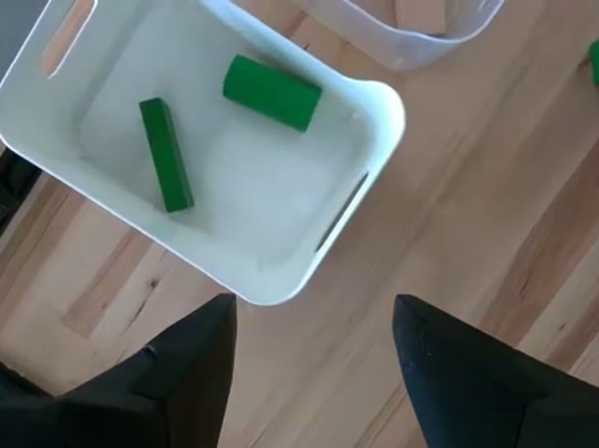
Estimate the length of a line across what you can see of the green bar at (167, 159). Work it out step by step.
Real size ≈ 7.4 cm
Edges: (152, 100), (180, 210)
Size in the image = √((180 - 152)² + (210 - 100)²) = 114 px
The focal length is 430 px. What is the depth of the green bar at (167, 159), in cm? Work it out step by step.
Depth = focal length × real size / size in the image = 430 × 7.4 / 114 = 27.9 cm
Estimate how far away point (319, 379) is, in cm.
31.9
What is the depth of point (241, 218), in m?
0.309
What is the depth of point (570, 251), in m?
0.314
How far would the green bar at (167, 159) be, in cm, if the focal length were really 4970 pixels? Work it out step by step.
Depth = focal length × real size / size in the image = 4970 × 7.4 / 114 = 322.6 cm
